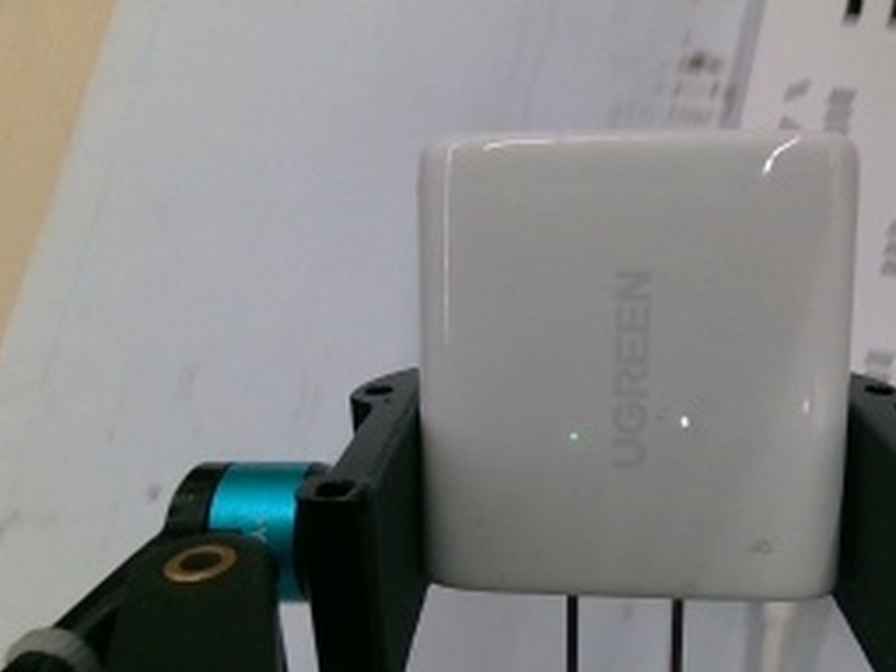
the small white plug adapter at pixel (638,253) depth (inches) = 3.3
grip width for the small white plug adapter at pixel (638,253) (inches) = 1.9
